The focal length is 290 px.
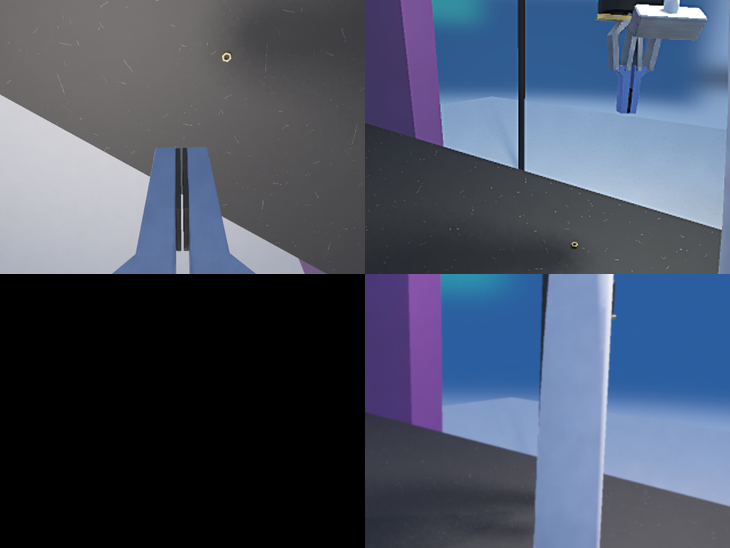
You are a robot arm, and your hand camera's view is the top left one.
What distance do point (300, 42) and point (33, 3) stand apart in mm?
290

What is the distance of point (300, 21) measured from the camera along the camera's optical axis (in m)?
0.311

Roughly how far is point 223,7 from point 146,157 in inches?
8.48

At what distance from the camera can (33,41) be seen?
12.46 inches

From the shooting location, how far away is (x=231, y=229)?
1575mm

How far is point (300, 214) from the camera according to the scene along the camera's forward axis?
472mm

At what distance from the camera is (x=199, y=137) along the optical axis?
0.388 m

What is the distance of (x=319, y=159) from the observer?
1.349ft

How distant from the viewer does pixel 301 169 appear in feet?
1.378

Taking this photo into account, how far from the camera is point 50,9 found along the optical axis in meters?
0.300

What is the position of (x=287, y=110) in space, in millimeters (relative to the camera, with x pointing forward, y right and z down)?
(368, 135, -34)

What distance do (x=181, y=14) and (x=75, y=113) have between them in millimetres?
178

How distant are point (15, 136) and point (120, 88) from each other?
1094mm

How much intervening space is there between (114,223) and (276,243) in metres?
1.188

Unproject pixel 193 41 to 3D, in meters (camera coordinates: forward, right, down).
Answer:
(0.320, 0.013, -0.106)

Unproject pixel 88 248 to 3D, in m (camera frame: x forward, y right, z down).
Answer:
(1.643, -0.542, 0.645)

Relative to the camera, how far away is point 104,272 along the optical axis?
177.3cm
